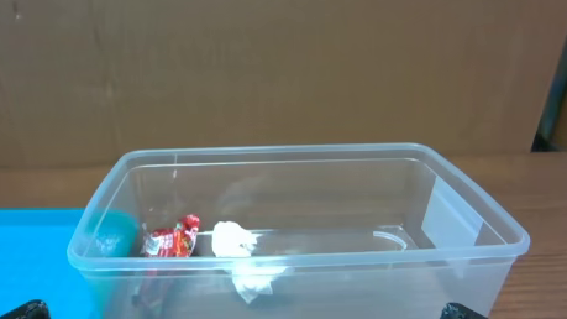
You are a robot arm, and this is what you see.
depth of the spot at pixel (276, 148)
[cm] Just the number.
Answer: 41.9
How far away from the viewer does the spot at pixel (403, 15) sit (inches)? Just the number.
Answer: 22.5
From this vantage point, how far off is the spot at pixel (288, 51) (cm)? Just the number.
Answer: 57.0
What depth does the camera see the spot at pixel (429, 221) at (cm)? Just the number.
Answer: 40.8
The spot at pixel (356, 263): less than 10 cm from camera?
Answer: No
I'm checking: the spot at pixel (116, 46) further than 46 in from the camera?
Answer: No
